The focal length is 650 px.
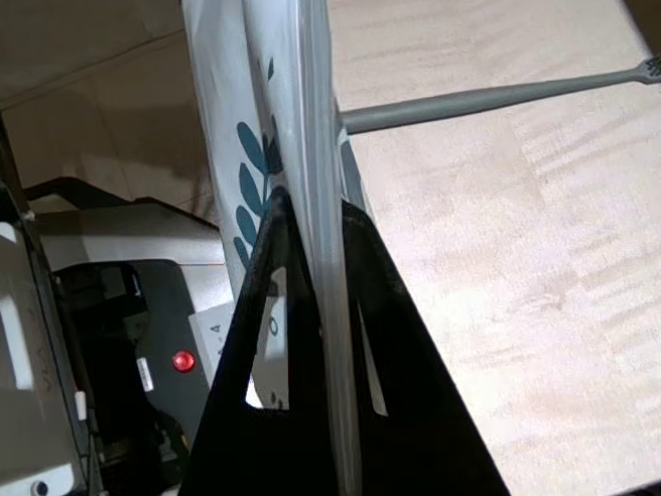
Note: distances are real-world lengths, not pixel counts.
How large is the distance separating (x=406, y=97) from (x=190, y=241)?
0.545m

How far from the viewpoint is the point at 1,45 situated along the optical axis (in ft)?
3.778

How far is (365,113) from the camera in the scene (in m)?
0.320

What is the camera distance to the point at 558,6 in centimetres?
34.3

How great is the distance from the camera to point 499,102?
1.071 feet

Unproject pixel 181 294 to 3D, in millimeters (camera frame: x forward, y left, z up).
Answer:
(818, 190, -59)

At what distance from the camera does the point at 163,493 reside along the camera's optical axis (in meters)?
0.832

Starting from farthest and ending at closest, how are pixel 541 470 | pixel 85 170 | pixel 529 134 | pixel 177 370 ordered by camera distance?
pixel 85 170 → pixel 177 370 → pixel 529 134 → pixel 541 470

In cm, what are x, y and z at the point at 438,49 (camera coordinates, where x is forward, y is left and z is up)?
(33.6, -5.4, 10.1)

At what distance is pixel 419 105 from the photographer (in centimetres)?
32.2

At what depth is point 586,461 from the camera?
0.968ft

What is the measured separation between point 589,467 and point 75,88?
42.55 inches

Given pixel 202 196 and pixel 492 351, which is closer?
pixel 492 351

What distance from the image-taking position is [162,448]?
0.829 m

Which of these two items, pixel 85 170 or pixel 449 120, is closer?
pixel 449 120

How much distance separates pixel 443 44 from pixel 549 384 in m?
0.172

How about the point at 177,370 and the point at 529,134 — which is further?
the point at 177,370

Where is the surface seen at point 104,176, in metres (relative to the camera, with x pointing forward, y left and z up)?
(1.093, 0.392, 0.124)

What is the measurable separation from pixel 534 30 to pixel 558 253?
0.115m

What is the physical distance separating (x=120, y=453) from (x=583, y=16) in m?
0.724

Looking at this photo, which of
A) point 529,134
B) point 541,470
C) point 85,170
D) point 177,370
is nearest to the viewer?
point 541,470

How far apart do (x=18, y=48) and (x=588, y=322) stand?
3.813 feet

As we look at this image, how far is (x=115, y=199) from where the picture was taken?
0.868 m
